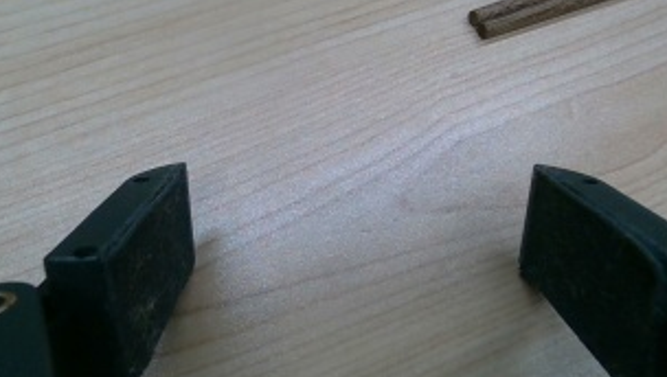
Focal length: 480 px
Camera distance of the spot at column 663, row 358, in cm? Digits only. 6.8
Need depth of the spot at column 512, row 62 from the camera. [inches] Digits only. 5.3
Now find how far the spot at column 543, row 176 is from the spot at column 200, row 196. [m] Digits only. 0.074
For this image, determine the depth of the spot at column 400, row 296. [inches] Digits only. 4.1
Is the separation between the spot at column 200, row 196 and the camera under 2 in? no
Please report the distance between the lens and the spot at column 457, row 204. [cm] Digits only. 11.5
